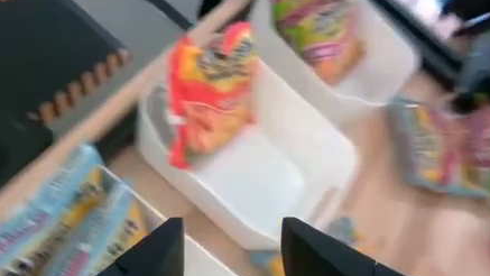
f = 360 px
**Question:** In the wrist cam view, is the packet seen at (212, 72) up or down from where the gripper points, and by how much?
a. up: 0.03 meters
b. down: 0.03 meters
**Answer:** a

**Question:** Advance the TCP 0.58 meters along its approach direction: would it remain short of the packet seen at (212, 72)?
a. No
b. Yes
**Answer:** a

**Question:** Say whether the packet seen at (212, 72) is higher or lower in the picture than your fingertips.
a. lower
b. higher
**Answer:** b

